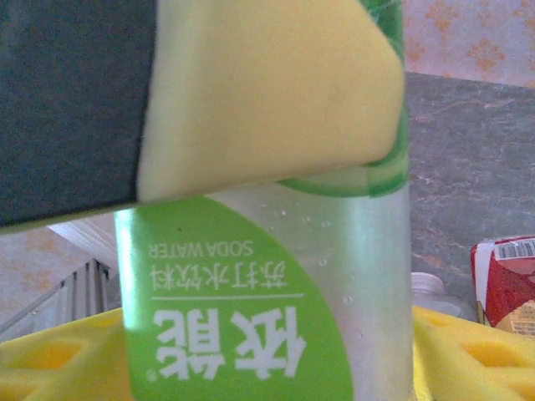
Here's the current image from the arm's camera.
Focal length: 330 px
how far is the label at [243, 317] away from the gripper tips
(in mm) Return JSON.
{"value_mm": 39}
